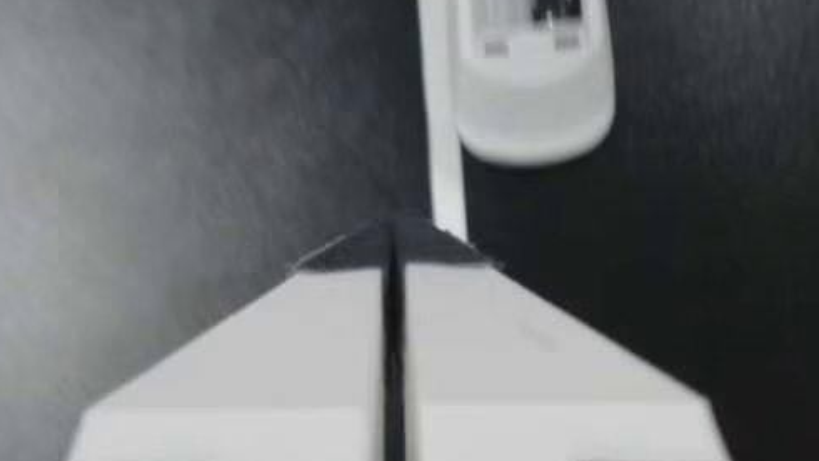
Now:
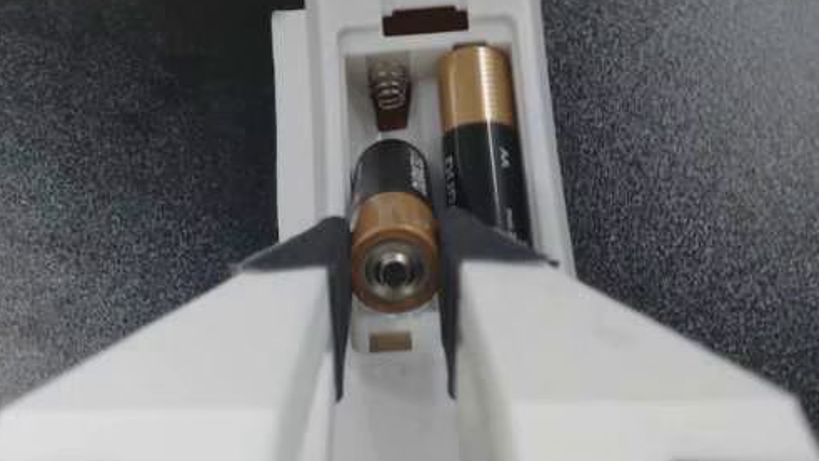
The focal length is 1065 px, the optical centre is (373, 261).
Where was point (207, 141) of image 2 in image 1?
out of view
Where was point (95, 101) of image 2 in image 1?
out of view
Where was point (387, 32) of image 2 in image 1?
out of view
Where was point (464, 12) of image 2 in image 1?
out of view
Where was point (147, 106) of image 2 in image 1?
out of view
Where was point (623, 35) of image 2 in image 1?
out of view
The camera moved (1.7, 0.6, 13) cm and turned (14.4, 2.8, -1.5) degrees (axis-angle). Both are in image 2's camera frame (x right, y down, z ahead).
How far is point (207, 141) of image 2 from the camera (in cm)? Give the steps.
In image 1: out of view, so can't triangulate
Depth ≈ 21.6 cm
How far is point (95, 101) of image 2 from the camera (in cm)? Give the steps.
In image 1: out of view, so can't triangulate
Depth ≈ 22.0 cm
